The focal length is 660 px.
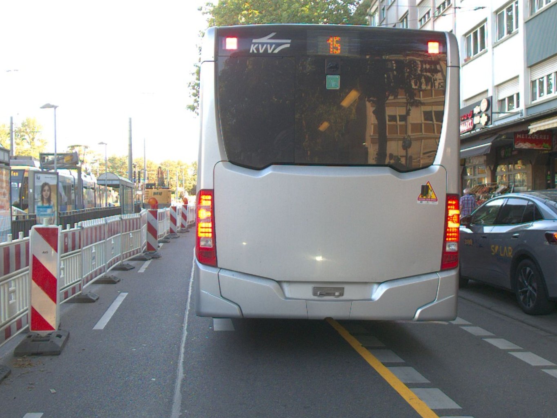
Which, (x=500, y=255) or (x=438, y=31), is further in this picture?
(x=500, y=255)

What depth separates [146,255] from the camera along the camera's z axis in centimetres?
1642

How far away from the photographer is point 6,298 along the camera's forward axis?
20.3 ft

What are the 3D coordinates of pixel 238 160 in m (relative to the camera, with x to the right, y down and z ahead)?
(-0.37, -0.43, 6.05)

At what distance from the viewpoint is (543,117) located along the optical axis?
18.0m

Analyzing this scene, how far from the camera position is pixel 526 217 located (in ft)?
31.1

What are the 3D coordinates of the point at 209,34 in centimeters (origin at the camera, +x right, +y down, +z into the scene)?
(-63, -152, 599)

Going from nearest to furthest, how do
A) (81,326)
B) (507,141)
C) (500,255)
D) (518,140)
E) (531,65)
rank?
(81,326) < (500,255) < (518,140) < (531,65) < (507,141)

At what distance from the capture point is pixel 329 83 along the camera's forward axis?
602 cm

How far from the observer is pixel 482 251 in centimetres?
1044

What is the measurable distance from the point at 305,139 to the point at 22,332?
3302mm

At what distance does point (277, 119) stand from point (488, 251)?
5.51m

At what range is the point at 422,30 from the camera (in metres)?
6.15

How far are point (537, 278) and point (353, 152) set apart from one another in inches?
160

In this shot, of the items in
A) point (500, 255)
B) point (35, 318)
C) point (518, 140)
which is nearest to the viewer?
point (35, 318)

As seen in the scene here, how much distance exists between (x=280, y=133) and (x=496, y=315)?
4.62 m

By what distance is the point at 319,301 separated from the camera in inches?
240

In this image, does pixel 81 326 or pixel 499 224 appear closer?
pixel 81 326

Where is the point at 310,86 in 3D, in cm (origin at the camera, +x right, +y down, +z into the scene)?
(29, -108, 605)

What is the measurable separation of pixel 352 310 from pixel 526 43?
64.1ft

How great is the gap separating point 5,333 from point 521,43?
21.1 meters

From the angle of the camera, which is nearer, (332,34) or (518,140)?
(332,34)

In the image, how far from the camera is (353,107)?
6.07m
